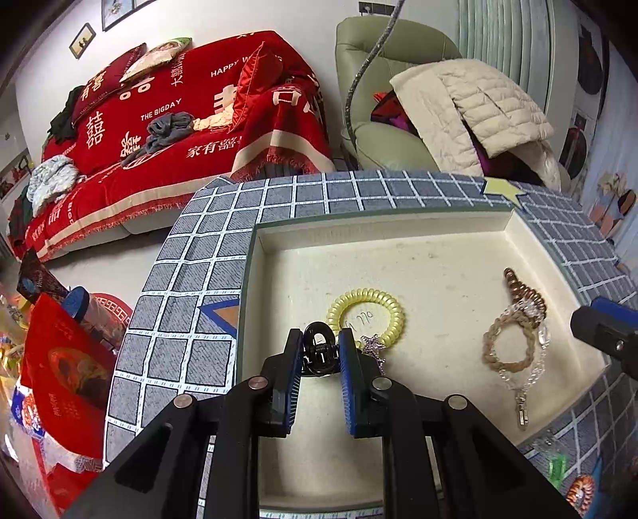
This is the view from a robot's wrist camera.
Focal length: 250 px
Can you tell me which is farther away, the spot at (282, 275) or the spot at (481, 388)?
spot at (282, 275)
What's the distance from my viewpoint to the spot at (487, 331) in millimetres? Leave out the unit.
161
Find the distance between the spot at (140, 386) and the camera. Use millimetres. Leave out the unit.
143
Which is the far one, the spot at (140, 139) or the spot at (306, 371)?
spot at (140, 139)
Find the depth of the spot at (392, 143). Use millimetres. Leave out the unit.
564
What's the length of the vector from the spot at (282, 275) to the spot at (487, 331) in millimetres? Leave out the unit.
180
